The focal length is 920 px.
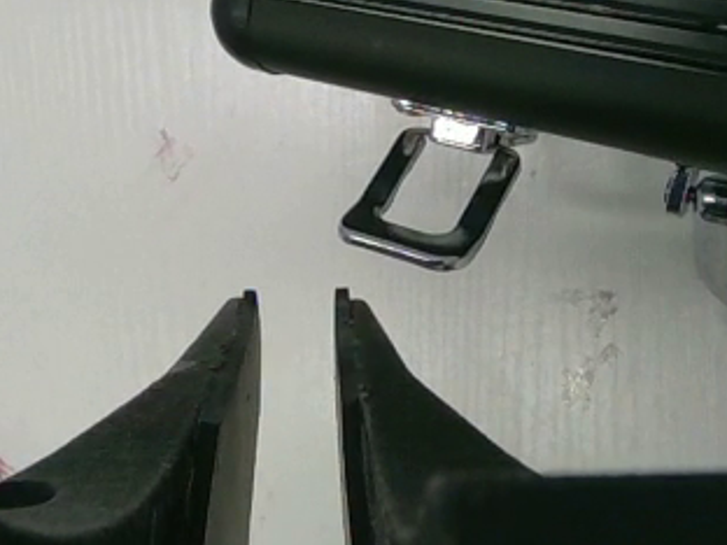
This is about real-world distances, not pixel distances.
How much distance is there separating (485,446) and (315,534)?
19.0cm

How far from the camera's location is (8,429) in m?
0.332

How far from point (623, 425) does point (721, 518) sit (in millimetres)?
189

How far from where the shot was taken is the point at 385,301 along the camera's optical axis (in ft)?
0.790

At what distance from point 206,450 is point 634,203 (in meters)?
0.141

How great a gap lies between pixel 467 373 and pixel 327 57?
0.331 feet

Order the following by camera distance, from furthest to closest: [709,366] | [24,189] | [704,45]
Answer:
[24,189] → [709,366] → [704,45]

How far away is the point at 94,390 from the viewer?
0.998 ft

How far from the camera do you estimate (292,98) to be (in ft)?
0.791

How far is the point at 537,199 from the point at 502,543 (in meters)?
0.185

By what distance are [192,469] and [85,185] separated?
220 mm

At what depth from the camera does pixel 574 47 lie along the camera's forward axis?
0.460ft

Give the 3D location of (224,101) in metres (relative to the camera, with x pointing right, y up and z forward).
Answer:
(-0.039, 0.048, 0.253)

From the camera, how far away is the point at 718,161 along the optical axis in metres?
0.138

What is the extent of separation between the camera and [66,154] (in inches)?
11.34

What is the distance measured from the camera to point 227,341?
12.3 cm

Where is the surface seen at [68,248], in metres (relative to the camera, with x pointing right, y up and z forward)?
(-0.096, 0.008, 0.296)

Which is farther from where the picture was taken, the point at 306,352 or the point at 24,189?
the point at 24,189

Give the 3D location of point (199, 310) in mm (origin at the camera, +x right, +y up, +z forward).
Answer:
(-49, -11, 274)

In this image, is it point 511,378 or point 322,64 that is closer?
point 322,64

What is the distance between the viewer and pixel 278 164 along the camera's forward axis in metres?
0.248

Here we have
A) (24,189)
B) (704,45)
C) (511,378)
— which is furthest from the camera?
(24,189)

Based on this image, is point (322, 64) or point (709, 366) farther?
point (709, 366)
